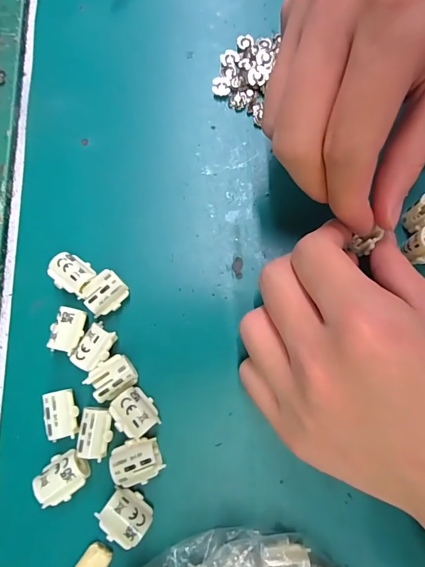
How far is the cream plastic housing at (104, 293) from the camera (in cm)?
18.8
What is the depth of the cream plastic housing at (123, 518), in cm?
16.5
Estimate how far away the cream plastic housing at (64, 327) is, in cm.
18.2
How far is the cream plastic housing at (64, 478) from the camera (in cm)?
17.0
